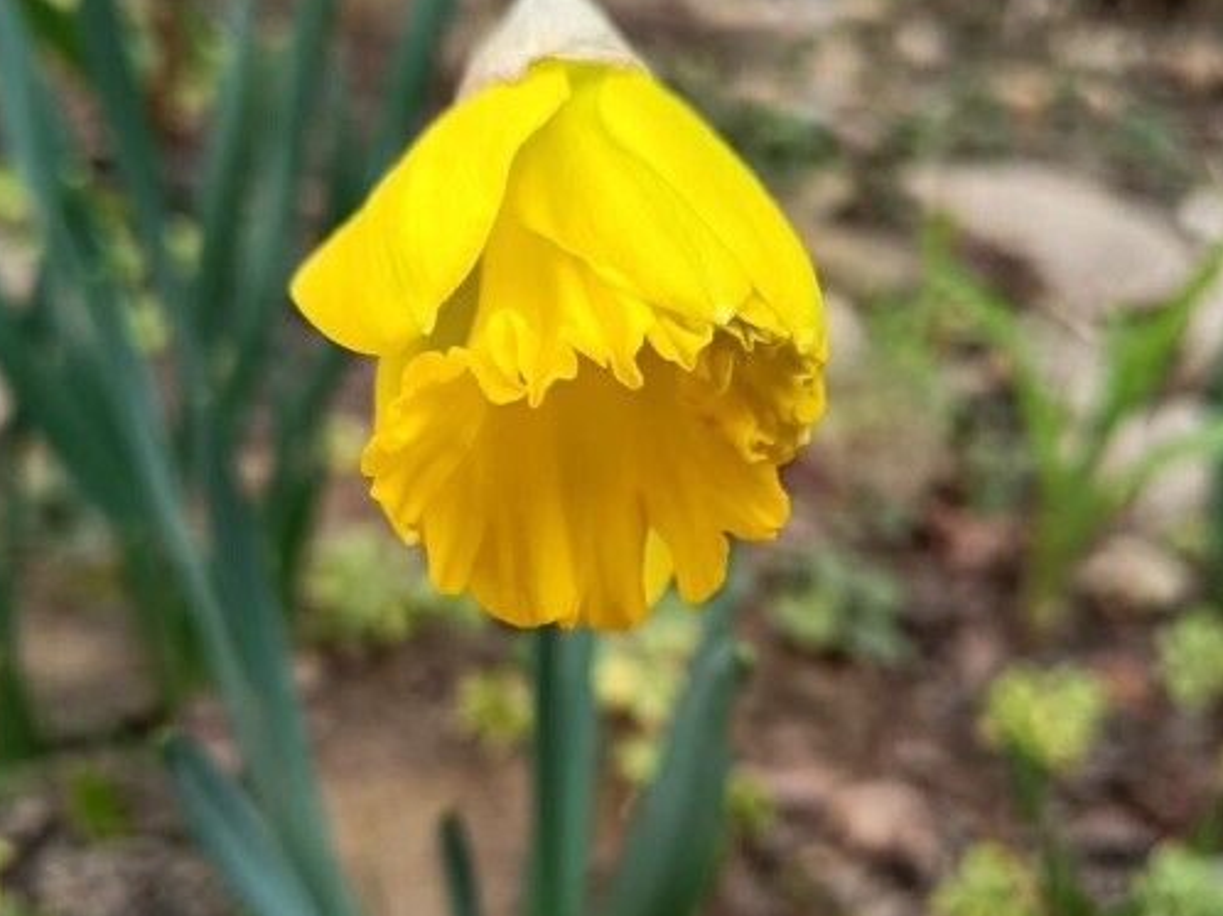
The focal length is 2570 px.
Judging from the image, how far is the yellow daffodil flower near (573, 330) from the stone near (1062, 232)? 67.8 centimeters
What would a ruler say the stone near (1062, 232) is, lengthwise? 11.5 centimeters
Who's farther from the camera here, the yellow daffodil flower or the stone near (1062, 232)? The stone
